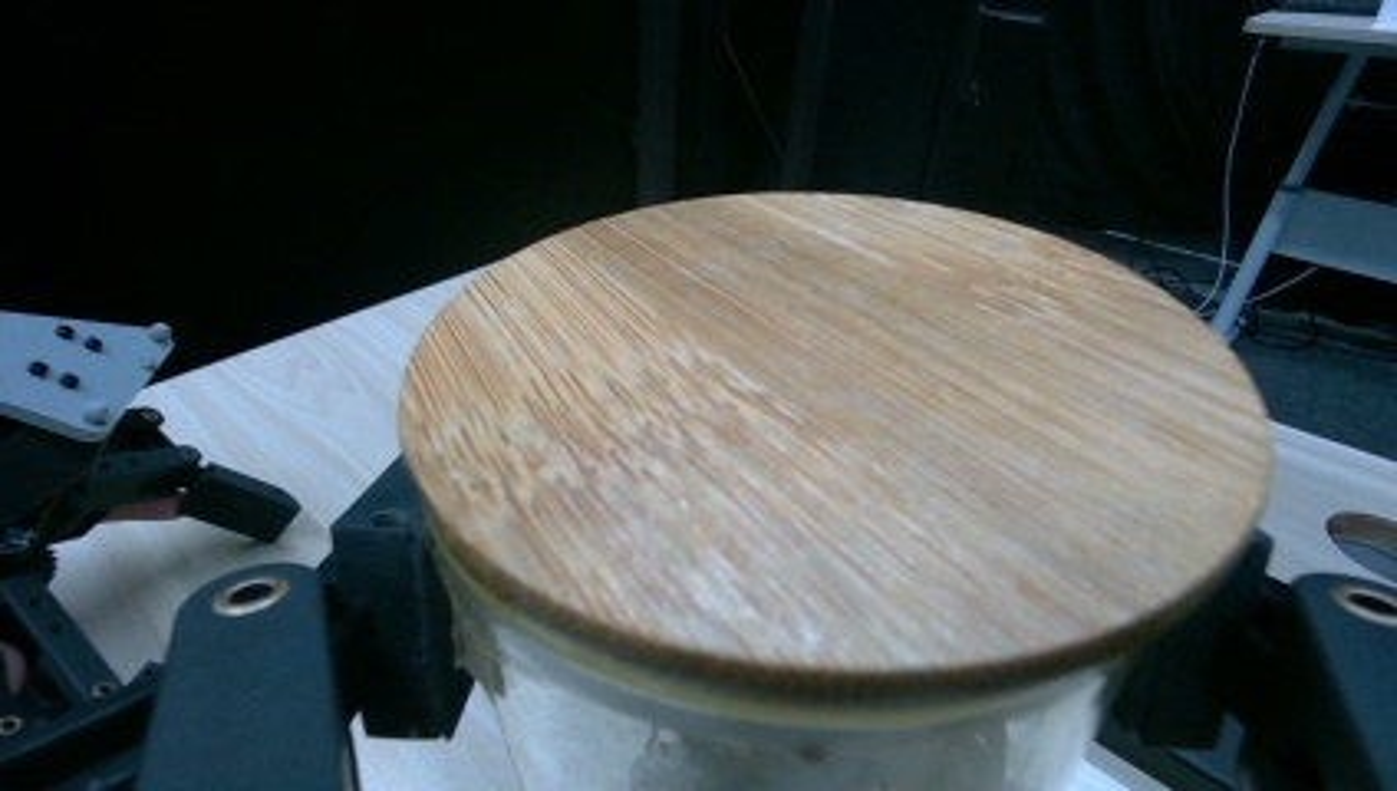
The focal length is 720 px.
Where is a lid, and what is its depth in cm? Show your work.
Location: (825, 446)
Endpoints: (399, 431), (1269, 457)
Size in pixels = √((1269 - 399)² + (457 - 431)²) = 870 px
Physical size ≈ 8.5 cm
Depth = focal length · physical size / size in pixels = 720 · 8.5 / 870 = 7.0 cm
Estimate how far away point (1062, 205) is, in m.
2.06
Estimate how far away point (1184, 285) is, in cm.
189.7
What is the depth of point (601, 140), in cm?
156.4
